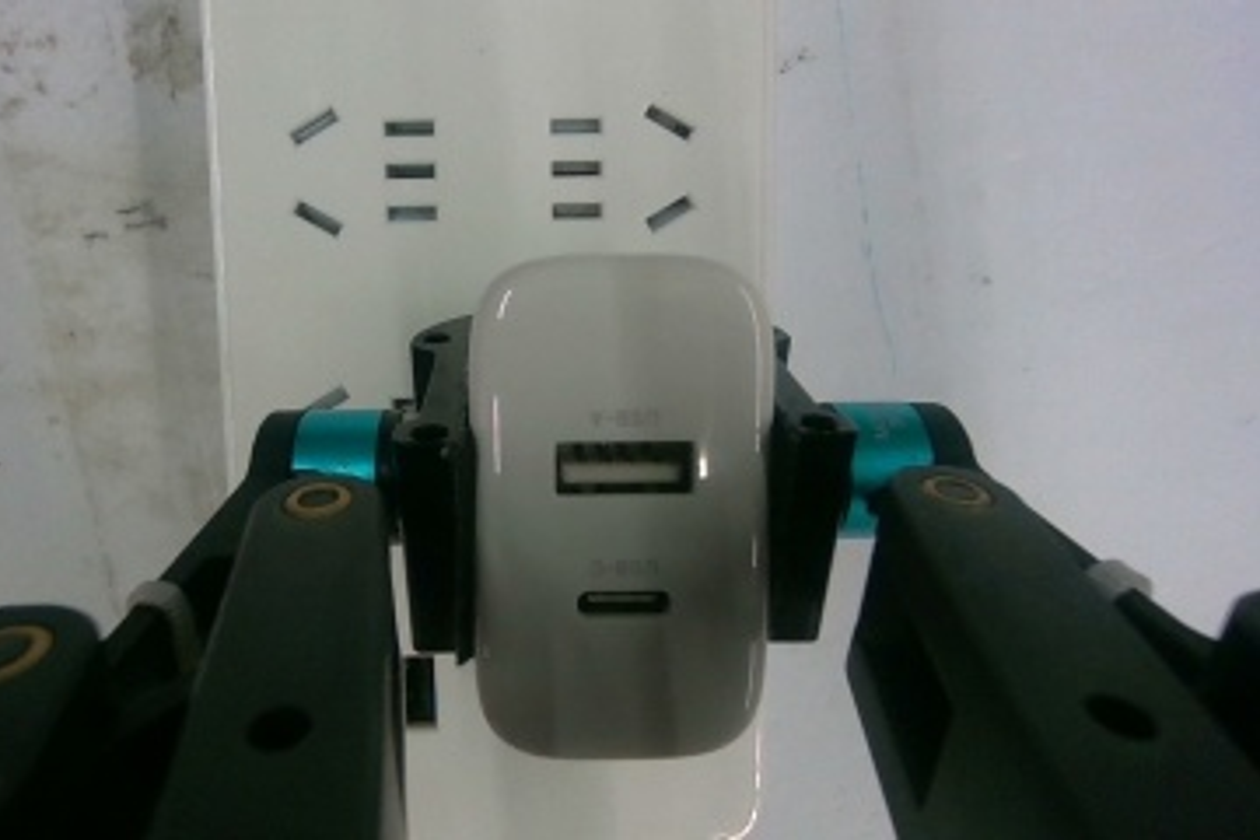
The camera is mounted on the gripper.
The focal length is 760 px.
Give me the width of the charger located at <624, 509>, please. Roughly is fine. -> 3 centimeters.
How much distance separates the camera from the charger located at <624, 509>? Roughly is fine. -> 9 centimeters.
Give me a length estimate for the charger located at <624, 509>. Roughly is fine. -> 6 centimeters.
